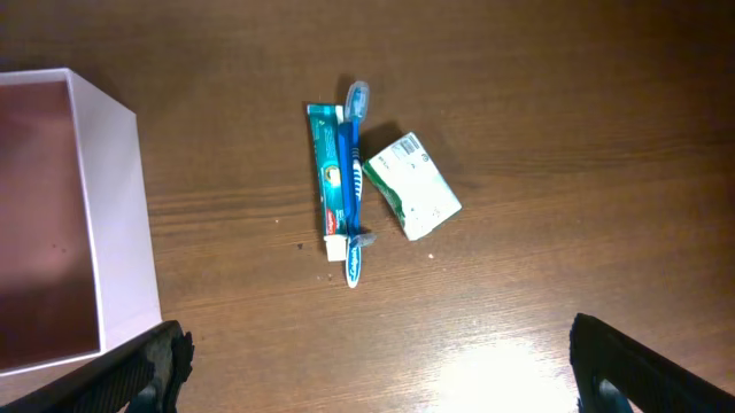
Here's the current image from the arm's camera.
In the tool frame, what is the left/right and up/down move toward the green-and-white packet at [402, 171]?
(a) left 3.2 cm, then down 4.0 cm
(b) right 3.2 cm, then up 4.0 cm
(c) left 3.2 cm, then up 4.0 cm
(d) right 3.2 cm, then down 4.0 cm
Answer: d
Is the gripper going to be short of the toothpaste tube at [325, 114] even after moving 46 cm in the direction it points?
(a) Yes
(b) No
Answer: b
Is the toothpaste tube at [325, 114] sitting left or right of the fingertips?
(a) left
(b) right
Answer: a
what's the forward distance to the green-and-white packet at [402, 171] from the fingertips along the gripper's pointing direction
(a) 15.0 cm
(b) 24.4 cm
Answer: b
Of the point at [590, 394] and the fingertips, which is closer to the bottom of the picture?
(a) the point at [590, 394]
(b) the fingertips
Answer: a
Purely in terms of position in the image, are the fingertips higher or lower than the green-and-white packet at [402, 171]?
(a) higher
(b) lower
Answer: b
